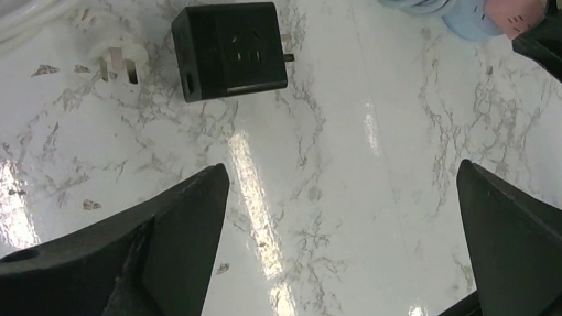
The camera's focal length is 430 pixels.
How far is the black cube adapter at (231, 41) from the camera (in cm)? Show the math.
True size ~ 5.7 cm
Endpoints: (226, 4), (239, 94)
Size in the image = sqrt((239 - 226)**2 + (94 - 4)**2) = 91 px
Depth = focal length * true size / size in the image = 430 * 5.7 / 91 = 26.9 cm
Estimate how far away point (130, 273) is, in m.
0.084
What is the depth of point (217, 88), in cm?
26.9
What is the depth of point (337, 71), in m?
0.381
